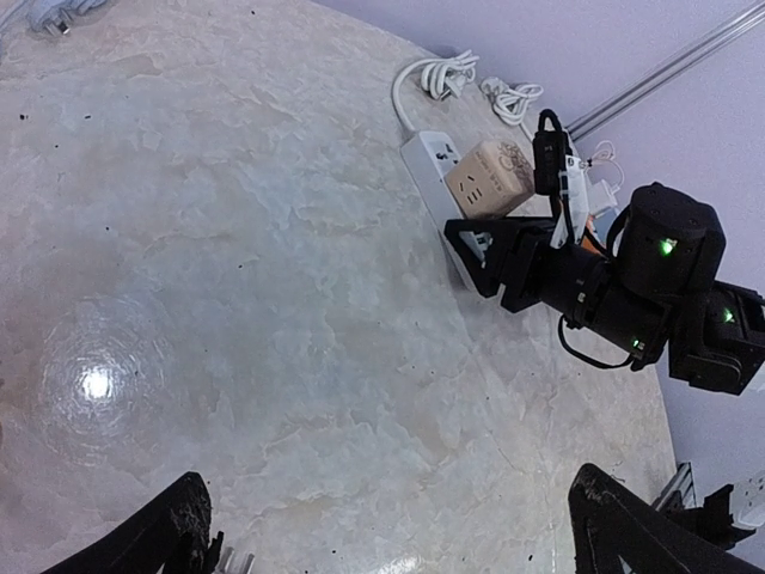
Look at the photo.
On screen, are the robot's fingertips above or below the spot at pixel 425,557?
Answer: above
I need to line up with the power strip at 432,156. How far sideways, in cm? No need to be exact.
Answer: 5 to the right
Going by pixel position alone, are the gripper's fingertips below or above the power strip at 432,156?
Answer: below
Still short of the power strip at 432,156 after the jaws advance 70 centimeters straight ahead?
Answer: no
